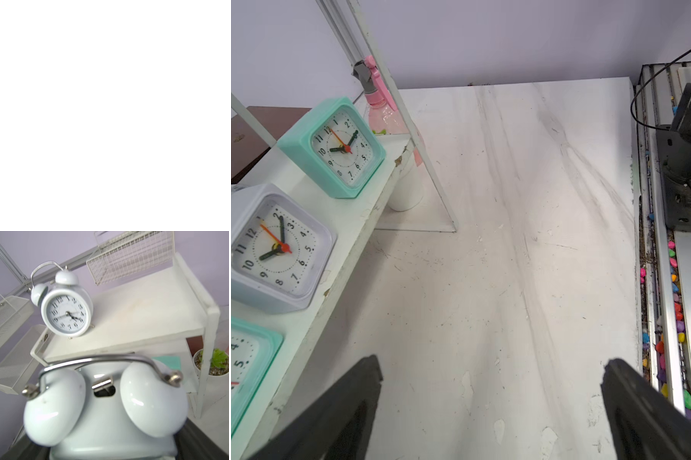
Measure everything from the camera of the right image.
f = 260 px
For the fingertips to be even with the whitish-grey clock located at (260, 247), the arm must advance 7 centimeters.
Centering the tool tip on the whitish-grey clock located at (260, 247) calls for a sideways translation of 14 centimeters left.
